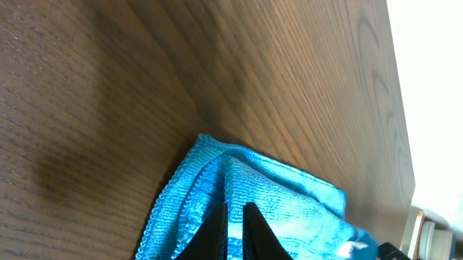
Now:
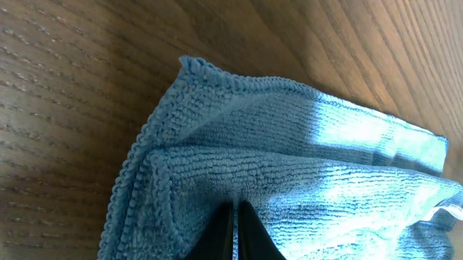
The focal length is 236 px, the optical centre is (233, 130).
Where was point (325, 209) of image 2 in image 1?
hidden
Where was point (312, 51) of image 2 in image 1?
[254, 125]
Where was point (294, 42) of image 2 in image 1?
[245, 119]
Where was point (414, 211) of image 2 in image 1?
[320, 240]
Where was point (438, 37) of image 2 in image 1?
[331, 122]
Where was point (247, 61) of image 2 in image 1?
[219, 127]
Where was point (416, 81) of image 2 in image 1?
[319, 148]
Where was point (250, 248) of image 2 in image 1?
on the gripper
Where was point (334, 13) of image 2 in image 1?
[268, 105]
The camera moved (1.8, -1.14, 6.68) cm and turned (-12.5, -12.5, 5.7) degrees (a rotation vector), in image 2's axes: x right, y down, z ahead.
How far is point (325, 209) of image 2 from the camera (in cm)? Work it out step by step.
In image 1: hidden, so can't triangulate
Estimated depth ≈ 12.3 cm
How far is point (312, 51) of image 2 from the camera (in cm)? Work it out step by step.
In image 1: (254, 125)
Lens distortion: small
Without the rotation = (254, 125) rotated by (12.5, 12.5, -5.7) degrees = (306, 66)
Shift in y = 66 − 51 = 15 px
Pixels from centre = 66 − 130 = -64 px
Depth = (focal length × move down − pixels from centre × move ahead) ÷ shift = (236 × (-1.14) − (-64) × 6.68) ÷ 15 = (-269.04 − (-427.52)) ÷ 15 = 158.48 ÷ 15 = 10.6 cm
